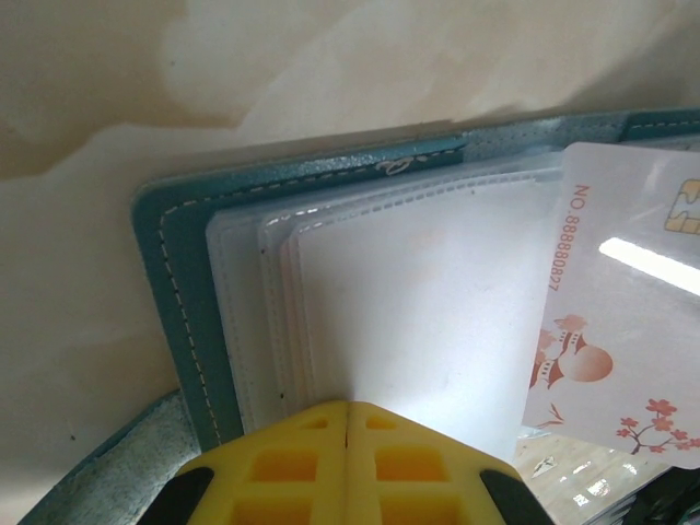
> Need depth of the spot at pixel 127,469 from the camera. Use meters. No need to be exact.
0.08 meters.
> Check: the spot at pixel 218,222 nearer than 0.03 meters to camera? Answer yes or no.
No.
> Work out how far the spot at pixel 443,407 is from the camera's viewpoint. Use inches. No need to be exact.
4 inches.
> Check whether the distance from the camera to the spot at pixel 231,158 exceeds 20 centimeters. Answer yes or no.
No.
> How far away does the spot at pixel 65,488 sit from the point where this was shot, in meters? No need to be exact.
0.07 meters.
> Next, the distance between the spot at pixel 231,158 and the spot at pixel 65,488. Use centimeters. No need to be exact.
6 centimeters.
